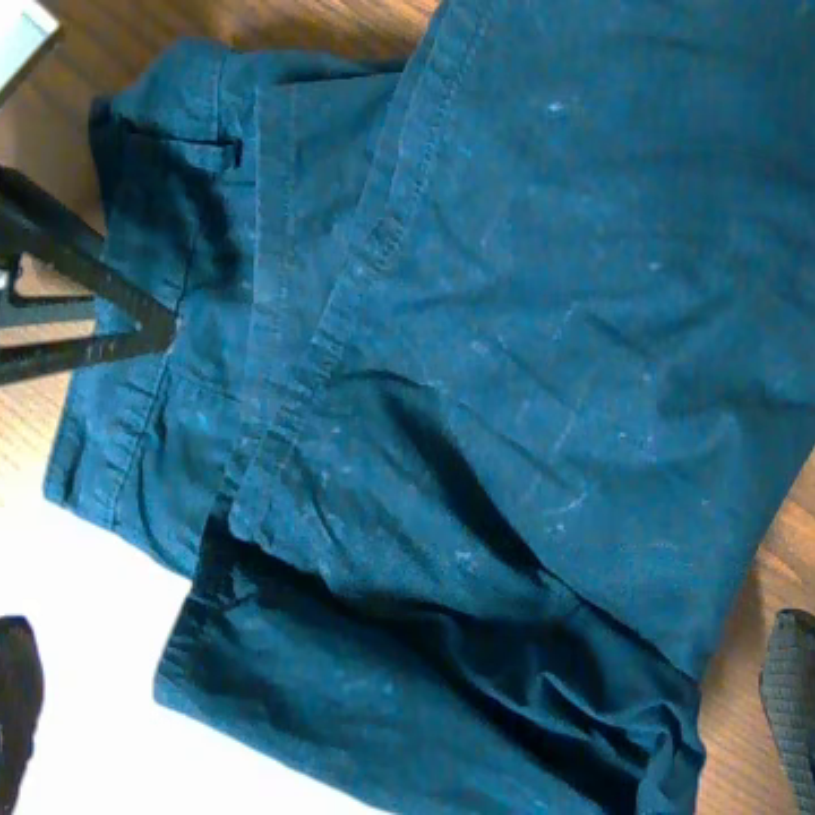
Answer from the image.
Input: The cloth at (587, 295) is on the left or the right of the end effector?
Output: From what I can see, right.
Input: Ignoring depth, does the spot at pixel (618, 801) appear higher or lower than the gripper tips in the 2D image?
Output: The spot at pixel (618, 801) is lower in the 2D image.
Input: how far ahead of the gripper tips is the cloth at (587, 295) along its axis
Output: Approximately 0.193 metres.
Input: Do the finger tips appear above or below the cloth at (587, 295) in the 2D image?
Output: In the 2D image, the finger tips are below the cloth at (587, 295).
